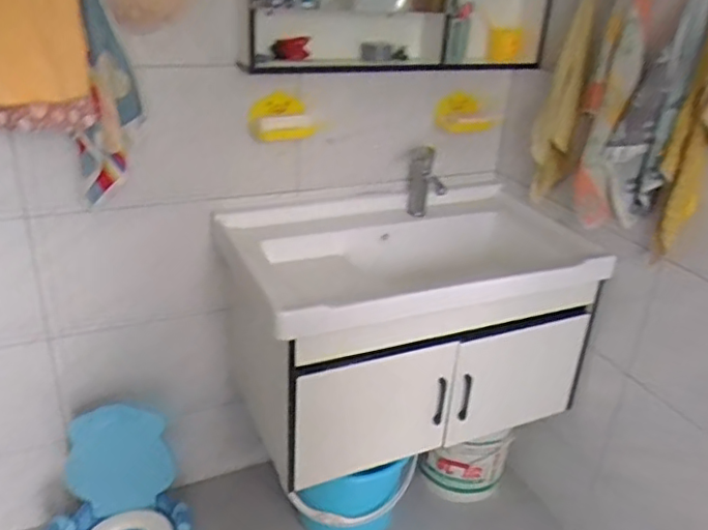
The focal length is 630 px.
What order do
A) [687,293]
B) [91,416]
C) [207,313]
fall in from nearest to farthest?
1. [687,293]
2. [91,416]
3. [207,313]

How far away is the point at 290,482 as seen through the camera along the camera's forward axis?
54.01 inches

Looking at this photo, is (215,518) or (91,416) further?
(215,518)

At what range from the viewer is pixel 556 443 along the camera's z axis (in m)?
1.69

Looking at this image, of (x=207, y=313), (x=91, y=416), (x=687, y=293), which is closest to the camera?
(x=687, y=293)

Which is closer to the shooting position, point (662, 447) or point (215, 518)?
point (662, 447)

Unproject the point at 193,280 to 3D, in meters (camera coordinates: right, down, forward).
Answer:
(-0.401, 0.037, 1.573)

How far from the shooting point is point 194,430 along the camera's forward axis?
1738 mm

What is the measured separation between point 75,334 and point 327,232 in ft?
2.18

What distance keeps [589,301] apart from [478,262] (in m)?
0.36

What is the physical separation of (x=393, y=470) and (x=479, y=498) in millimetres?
374

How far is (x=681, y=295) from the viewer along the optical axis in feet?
4.22

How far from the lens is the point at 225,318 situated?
1.64 meters

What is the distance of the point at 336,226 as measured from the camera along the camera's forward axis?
1.64 metres

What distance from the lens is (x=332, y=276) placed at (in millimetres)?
1541

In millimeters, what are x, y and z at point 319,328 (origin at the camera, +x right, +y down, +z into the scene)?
(-63, 116, 1154)

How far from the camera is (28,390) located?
1.52 meters

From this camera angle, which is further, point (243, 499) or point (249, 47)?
point (243, 499)

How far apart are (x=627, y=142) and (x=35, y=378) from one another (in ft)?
4.71

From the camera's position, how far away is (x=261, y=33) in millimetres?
1386

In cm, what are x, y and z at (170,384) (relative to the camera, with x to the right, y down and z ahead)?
(-48.5, 31.5, 166.4)

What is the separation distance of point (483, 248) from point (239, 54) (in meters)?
0.80

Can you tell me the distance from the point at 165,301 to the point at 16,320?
1.086 feet
